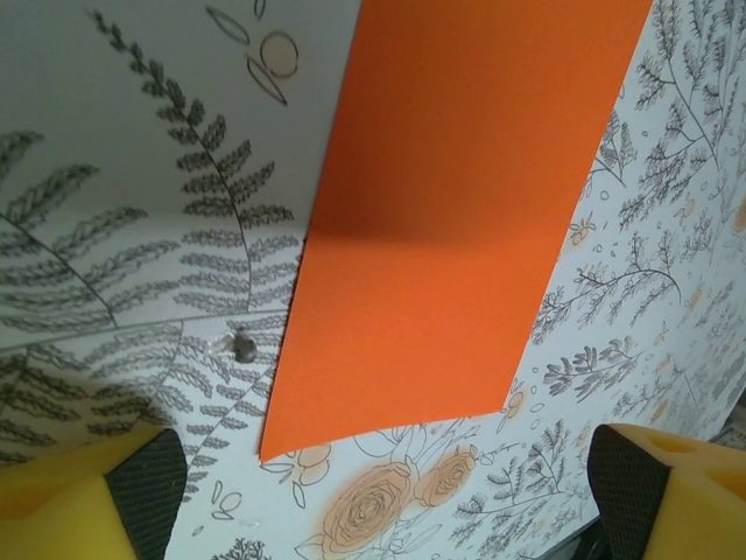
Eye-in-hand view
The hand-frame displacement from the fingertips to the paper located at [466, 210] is 2 cm to the right, 3 cm up and 5 cm forward.
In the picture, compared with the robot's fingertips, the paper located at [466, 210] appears higher.
